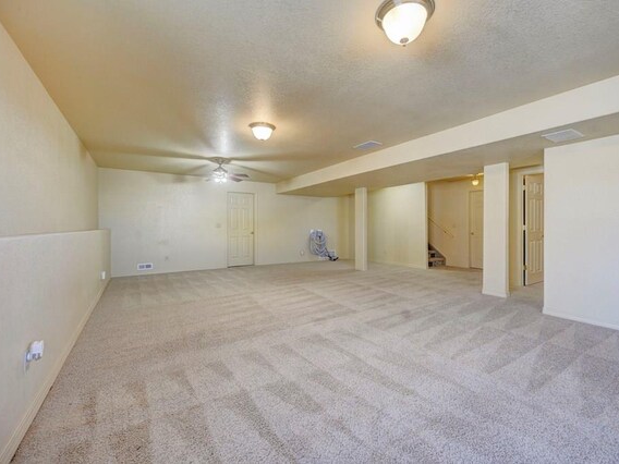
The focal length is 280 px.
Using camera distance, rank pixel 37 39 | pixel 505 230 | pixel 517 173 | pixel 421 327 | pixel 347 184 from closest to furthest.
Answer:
pixel 37 39 → pixel 421 327 → pixel 505 230 → pixel 517 173 → pixel 347 184

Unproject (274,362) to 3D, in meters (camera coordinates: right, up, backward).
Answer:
(-0.30, -1.12, -2.43)

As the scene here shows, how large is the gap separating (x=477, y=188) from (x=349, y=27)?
7158 mm

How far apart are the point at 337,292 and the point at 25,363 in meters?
3.83

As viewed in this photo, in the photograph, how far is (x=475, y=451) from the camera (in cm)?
142

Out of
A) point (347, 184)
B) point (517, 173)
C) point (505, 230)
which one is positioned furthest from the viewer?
point (347, 184)

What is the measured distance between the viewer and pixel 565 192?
348 centimetres

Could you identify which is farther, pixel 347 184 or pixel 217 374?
pixel 347 184

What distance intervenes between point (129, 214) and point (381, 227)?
6954 millimetres

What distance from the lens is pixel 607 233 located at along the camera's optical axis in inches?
124

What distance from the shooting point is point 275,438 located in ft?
5.10

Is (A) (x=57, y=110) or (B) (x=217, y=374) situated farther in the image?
(A) (x=57, y=110)

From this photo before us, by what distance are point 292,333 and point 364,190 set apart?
17.3 ft

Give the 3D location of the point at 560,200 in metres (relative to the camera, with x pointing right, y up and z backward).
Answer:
(3.29, 0.40, -3.51)

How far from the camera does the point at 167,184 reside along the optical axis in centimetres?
718

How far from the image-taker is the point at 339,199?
9991 mm

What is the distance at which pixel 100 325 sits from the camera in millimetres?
3413

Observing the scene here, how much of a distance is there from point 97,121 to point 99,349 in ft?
9.06

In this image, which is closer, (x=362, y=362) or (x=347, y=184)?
(x=362, y=362)

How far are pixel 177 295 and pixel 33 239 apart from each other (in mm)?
3085

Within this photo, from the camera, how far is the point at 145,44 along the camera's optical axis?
2.11 m

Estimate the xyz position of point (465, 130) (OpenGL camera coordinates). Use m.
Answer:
(2.06, 1.34, -3.59)

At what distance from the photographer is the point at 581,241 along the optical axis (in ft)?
11.0
